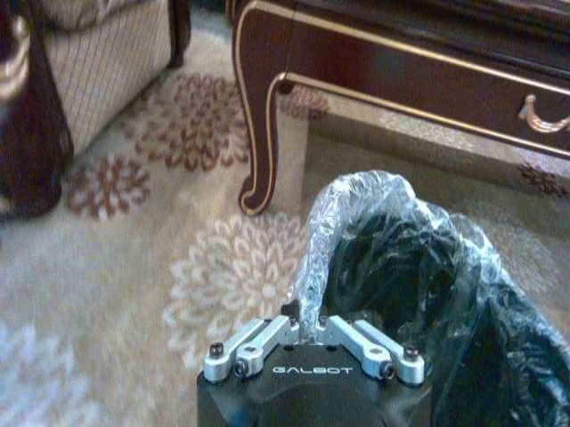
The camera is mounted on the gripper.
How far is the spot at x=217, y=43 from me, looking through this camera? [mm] 1551 mm from the camera.
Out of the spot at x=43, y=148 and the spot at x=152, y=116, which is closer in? Going with the spot at x=43, y=148.
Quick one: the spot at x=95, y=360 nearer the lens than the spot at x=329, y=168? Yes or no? yes
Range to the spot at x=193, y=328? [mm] Close to 584 mm.
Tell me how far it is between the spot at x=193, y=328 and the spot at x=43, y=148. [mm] About 459 mm, straight-line.
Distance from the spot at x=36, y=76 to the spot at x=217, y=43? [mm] That's roughly 1085 mm.
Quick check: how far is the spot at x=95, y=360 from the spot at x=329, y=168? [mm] My estimate is 782 mm.
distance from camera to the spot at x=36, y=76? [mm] Maybe 589 mm.
